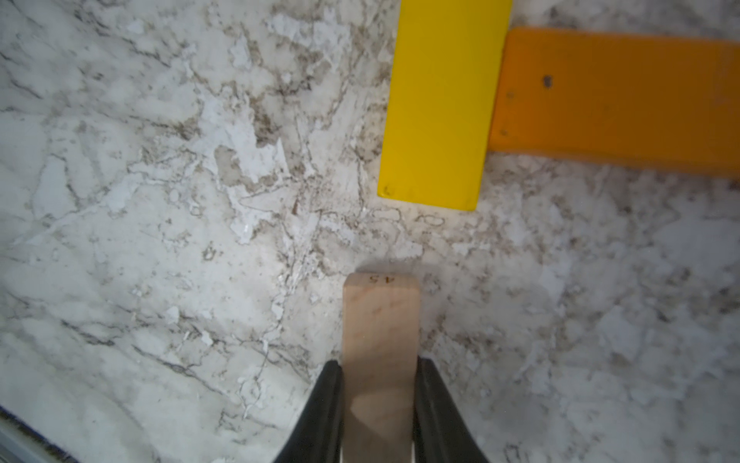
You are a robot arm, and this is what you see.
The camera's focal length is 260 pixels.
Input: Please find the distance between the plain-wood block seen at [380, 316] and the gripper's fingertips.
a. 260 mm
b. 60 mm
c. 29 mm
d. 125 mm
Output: c
